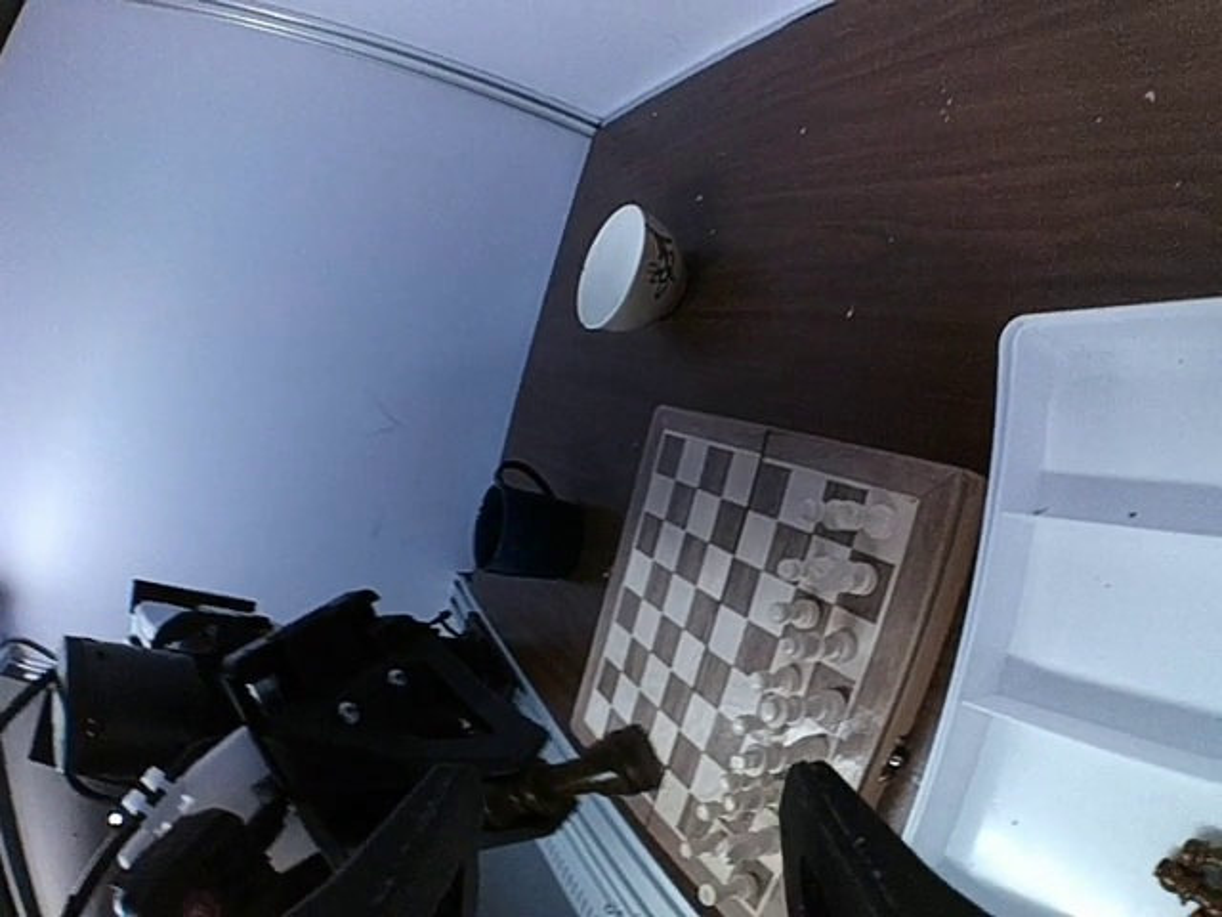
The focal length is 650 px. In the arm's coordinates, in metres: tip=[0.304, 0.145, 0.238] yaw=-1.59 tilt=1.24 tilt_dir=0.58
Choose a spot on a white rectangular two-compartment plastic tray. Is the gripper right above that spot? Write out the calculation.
White rectangular two-compartment plastic tray: at (1075, 768)
Going straight down, the gripper lands at: (1106, 717)
Error right in the picture ≈ -0.017 m
Error up in the picture ≈ -0.018 m
Picture right, in the arm's axes = (cos(yaw), sin(yaw)) = (cos(-1.59), sin(-1.59)) = (-0.019, -1.000)
Picture up, in the arm's axes = (-sin(yaw), cos(yaw)) = (1.000, -0.019)
Move = error right · picture right + error up · picture up = -0.017 · (-0.019, -1.000) + (-0.018) · (1.000, -0.019) = (-0.018, 0.017) m
Goal = tip + move = (0.304, 0.145) + (-0.018, 0.017) = (0.286, 0.162) m
Distance to move = √((-0.018)² + 0.017²) = 0.025 m
Lined up (within 0.02 m)? 0.025 ≥ 0.02, so no
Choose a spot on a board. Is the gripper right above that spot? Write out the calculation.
Board: at (722, 488)
Going straight down, the gripper lands at: (1106, 717)
Error right in the picture ≈ -0.201 m
Error up in the picture ≈ 0.179 m
Picture right, in the arm's axes = (cos(yaw), sin(yaw)) = (cos(-1.59), sin(-1.59)) = (-0.019, -1.000)
Picture up, in the arm's axes = (-sin(yaw), cos(yaw)) = (1.000, -0.019)
Move = error right · picture right + error up · picture up = -0.201 · (-0.019, -1.000) + 0.179 · (1.000, -0.019) = (0.183, 0.198) m
Goal = tip + move = (0.304, 0.145) + (0.183, 0.198) = (0.487, 0.343) m
Distance to move = √(0.183² + 0.198²) = 0.270 m
Lined up (within 0.02 m)? 0.270 ≥ 0.02, so no
